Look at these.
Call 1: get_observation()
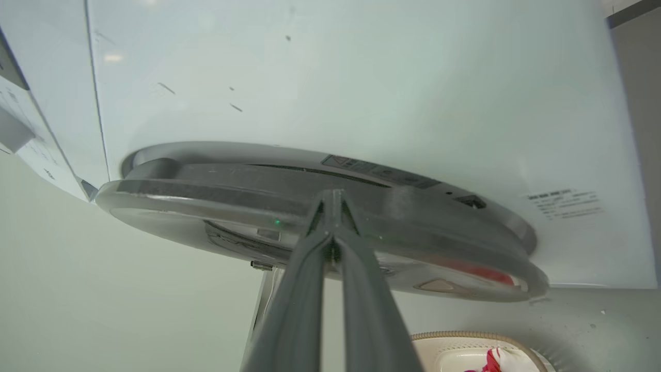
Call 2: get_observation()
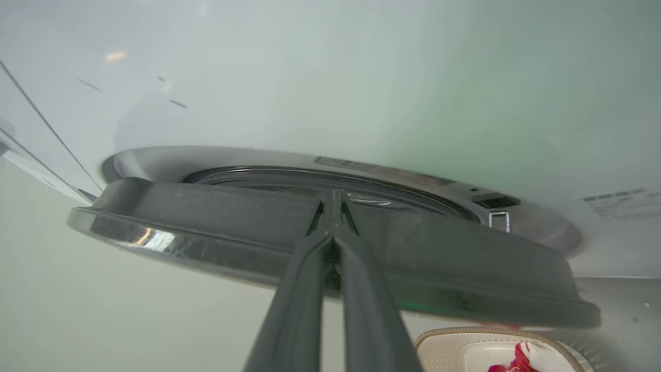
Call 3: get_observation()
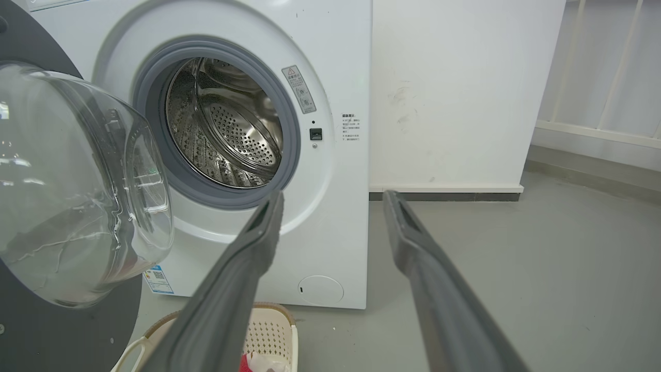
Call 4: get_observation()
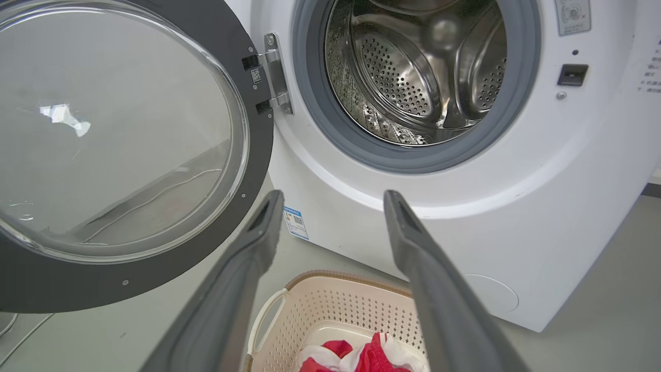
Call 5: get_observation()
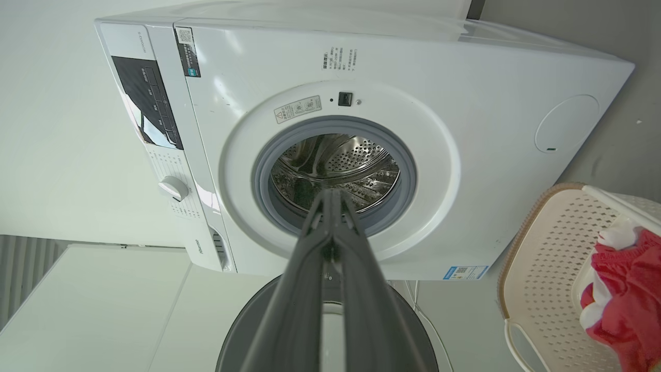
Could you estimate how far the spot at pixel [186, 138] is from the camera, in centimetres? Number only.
44.1
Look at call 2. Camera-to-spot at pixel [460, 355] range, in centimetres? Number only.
55.9
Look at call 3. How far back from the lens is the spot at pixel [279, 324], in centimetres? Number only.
53.6
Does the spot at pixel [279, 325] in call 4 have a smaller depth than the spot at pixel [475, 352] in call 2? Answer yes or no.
Yes
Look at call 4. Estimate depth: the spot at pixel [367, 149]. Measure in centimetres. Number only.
46.8
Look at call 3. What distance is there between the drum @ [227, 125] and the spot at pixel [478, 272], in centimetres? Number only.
92.8
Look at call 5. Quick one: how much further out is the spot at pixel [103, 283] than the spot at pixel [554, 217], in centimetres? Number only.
109.8
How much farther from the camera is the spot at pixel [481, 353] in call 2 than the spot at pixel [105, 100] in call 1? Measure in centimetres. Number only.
40.3
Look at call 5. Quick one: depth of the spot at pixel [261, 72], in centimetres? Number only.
36.9
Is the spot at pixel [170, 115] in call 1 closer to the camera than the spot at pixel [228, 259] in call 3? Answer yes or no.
No
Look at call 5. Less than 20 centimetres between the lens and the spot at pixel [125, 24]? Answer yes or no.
No
